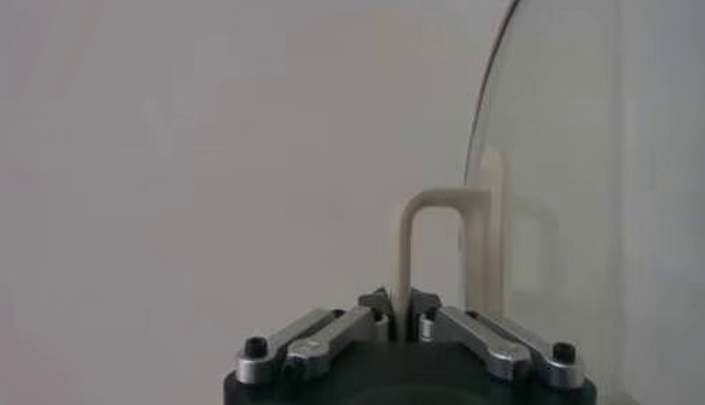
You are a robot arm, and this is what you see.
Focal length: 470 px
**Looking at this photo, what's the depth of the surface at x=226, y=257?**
~581 millimeters

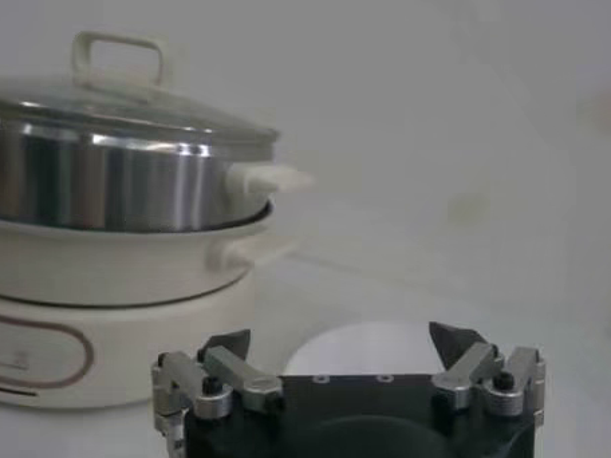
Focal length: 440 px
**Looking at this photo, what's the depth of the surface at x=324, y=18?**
~689 millimeters

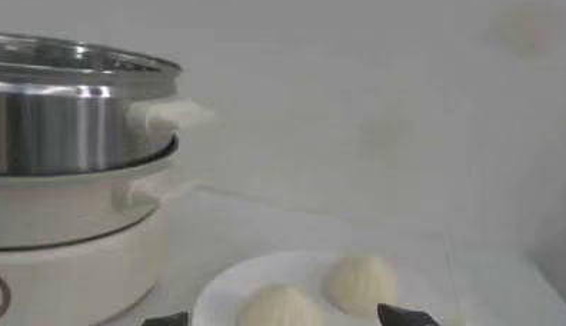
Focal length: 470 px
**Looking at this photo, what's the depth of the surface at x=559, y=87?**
~673 millimeters

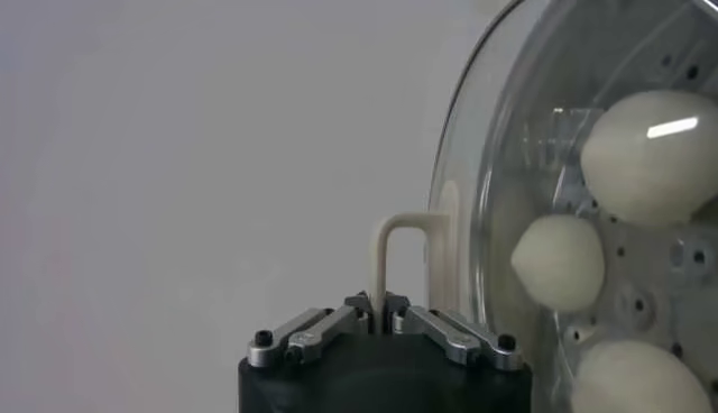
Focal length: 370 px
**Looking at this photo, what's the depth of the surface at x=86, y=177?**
~512 millimeters

